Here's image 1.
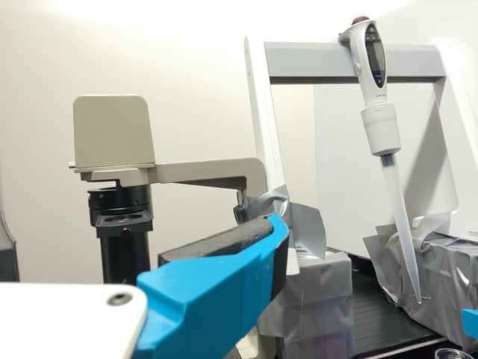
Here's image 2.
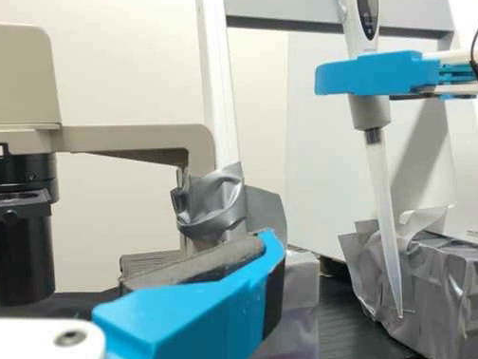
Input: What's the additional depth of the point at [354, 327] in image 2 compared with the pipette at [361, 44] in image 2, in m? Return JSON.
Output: {"result_m": 0.142}
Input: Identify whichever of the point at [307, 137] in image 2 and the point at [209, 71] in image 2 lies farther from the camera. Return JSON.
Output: {"result": "point at [307, 137] in image 2"}
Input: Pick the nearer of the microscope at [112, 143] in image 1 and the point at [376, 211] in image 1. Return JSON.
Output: {"result": "microscope at [112, 143] in image 1"}
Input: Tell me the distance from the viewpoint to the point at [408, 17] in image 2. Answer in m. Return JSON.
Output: {"result_m": 0.435}
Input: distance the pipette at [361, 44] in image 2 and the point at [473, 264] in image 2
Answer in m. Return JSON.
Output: {"result_m": 0.227}
